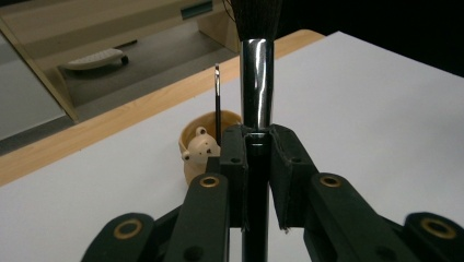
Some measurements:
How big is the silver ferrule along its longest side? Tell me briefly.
The longest measurement of the silver ferrule is around 3.2 cm.
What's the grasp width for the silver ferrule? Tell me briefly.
Measured across, the silver ferrule comes to 1.1 cm.
